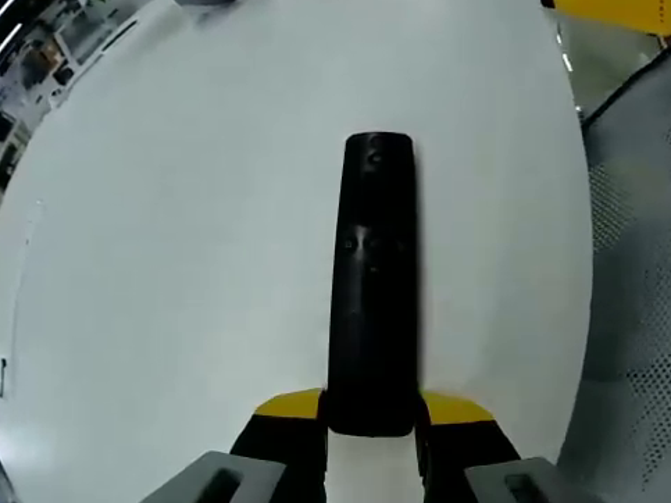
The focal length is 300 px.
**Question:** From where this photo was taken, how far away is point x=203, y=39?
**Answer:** Approximately 0.273 m.

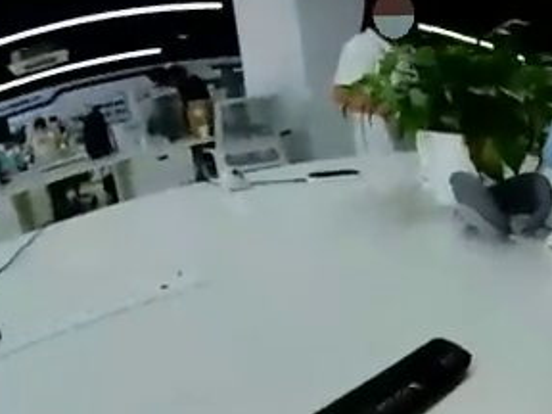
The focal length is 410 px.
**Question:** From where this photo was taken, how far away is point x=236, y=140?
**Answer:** Approximately 2.792 m.

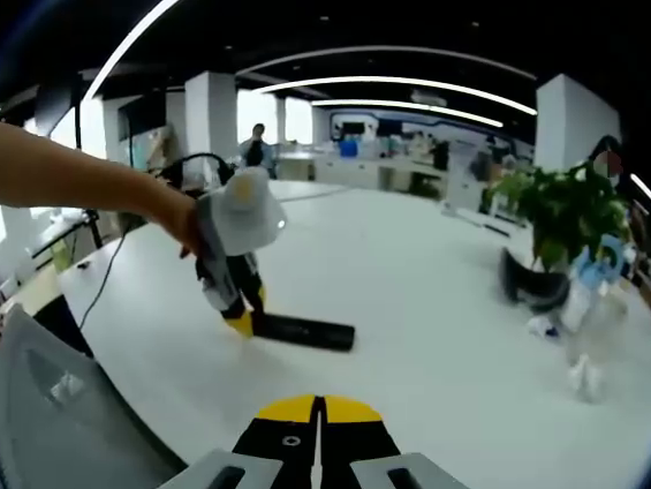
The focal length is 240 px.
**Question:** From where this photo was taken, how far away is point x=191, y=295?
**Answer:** Approximately 0.370 m.

